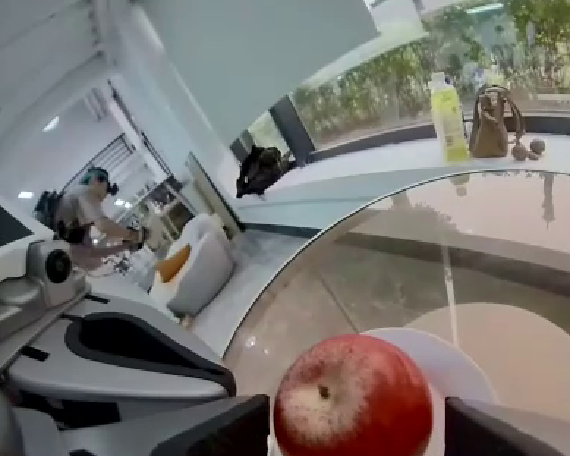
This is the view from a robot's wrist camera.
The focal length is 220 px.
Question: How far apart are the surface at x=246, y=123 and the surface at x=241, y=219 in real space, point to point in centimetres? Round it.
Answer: 126 centimetres

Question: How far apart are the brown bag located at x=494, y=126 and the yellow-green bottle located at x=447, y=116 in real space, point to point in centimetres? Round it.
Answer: 12 centimetres

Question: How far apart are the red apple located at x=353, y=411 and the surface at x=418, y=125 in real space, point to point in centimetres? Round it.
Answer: 103 centimetres

